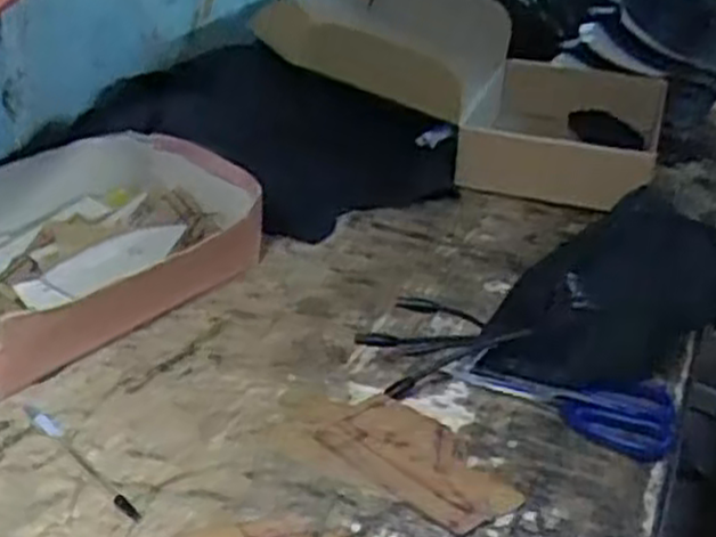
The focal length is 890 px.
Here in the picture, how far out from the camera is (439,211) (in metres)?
0.958

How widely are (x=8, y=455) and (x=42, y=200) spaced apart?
31.3 centimetres

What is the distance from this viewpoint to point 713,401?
1759 mm

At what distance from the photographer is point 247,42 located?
1.007 meters

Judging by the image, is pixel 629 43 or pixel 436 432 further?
pixel 629 43

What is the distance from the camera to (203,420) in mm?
647

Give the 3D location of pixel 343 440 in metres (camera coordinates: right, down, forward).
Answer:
(-0.010, 0.122, 0.628)

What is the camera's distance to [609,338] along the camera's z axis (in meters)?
0.694

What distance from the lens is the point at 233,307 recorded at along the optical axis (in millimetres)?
772

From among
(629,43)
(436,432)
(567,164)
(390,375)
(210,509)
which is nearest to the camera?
(210,509)

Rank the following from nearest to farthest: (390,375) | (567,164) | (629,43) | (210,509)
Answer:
(210,509) → (390,375) → (567,164) → (629,43)

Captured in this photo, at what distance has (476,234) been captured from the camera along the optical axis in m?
0.924

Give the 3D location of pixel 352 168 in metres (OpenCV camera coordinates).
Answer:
(-0.006, -0.115, 1.033)

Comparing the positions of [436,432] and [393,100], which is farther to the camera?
[393,100]

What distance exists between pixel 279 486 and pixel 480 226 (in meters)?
0.433

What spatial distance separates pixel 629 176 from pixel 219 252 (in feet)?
1.524

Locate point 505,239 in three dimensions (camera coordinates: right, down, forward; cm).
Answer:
(15.0, -2.9, 91.7)

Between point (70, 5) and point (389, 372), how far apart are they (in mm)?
478

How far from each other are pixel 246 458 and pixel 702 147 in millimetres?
775

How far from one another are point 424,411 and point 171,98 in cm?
50.0

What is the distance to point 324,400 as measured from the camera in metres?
0.668

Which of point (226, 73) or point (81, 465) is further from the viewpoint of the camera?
point (226, 73)

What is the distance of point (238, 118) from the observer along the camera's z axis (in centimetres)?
100.5
